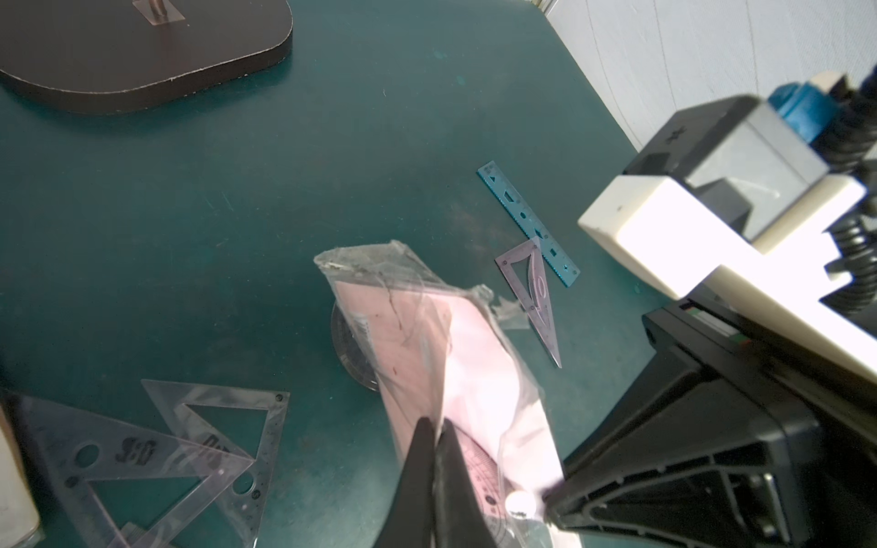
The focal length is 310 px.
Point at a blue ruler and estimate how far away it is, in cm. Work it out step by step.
Location: (491, 176)
Endpoints: (484, 165), (574, 280)
Apparent size = sqrt((574 - 484)**2 + (280 - 165)**2) = 146 px
Real size ~ 15.8 cm
Distance from the camera = focal length * real size / apparent size = 310 * 15.8 / 146 = 33.5 cm
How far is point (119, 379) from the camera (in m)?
0.170
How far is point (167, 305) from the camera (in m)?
0.191
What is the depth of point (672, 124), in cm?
9.6
